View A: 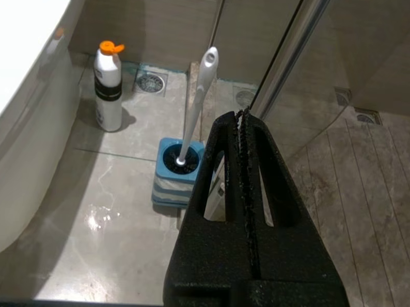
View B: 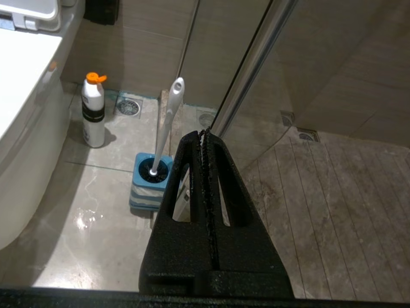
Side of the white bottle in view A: left.
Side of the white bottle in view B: left.
